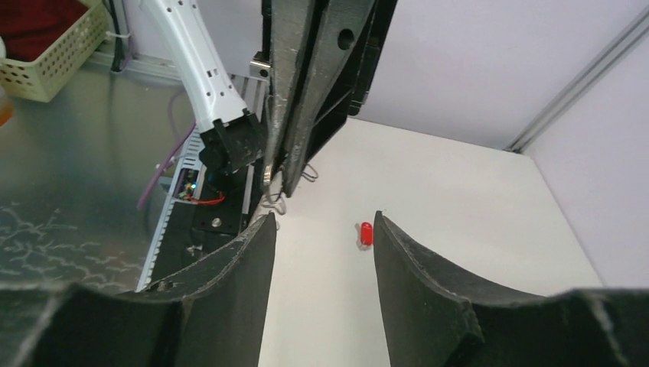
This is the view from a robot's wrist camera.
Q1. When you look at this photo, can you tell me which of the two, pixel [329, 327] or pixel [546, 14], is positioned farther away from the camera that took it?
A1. pixel [546, 14]

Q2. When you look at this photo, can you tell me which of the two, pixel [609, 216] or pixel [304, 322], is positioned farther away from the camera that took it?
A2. pixel [609, 216]

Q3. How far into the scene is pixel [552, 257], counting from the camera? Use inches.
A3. 27.3 in

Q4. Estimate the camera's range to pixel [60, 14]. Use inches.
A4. 25.0 in

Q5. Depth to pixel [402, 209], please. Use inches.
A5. 25.9 in

